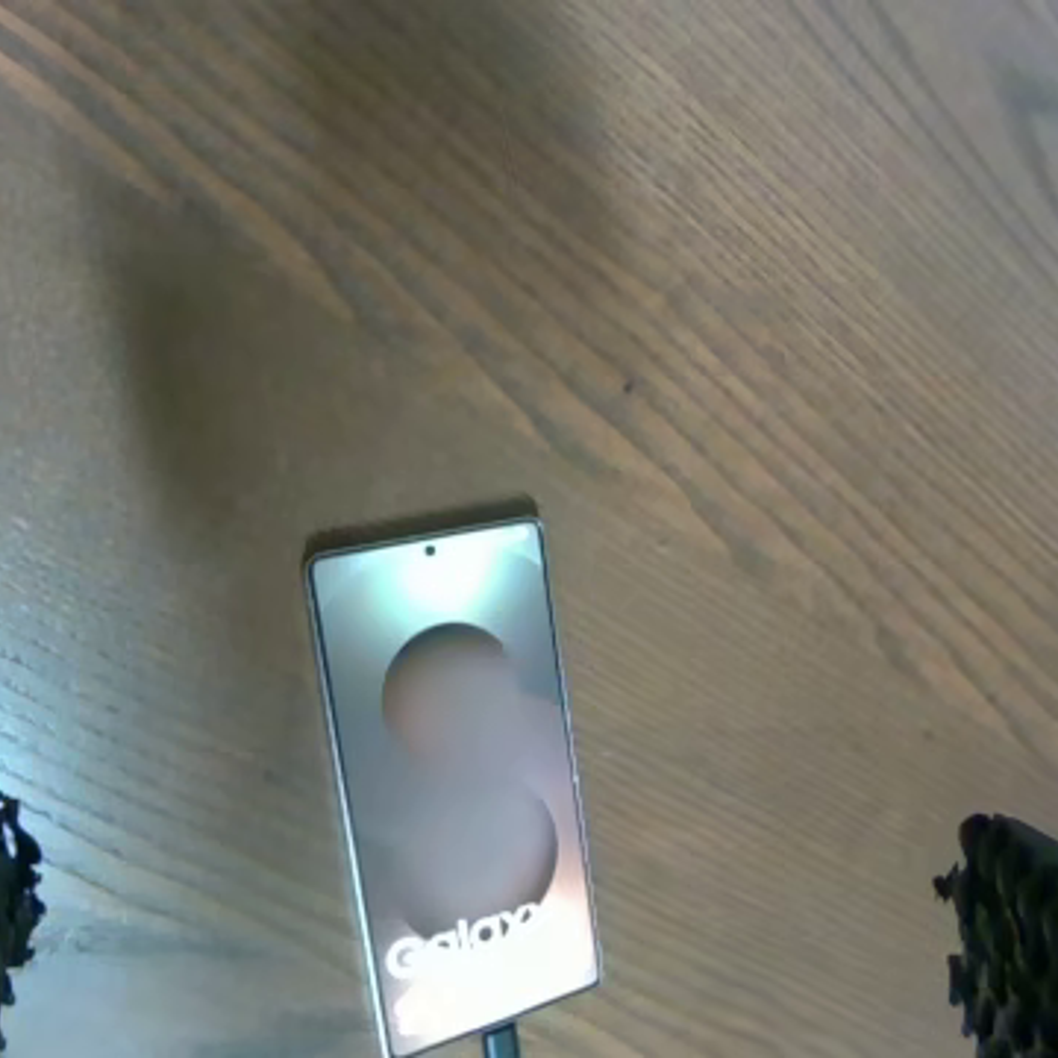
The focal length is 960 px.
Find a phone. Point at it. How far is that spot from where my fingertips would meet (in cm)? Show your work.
Where the fingertips would meet: pixel (500, 869), depth ≈ 9.5 cm
Phone: pixel (433, 615), depth ≈ 29.6 cm
Ahead = object depth - fingertip depth = 29.6 - 9.5 = 20.1 cm
Right of the fingertips ≈ -2.3 cm
Down from the fingertips ≈ -0.7 cm
Straight-line distance = sqrt(ahead^2 + right^2 + down^2) = sqrt(20.1^2 + (-2.3)^2 + (-0.7)^2) = 20.2 cm
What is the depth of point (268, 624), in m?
0.285
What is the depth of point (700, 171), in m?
0.346
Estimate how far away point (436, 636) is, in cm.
29.7
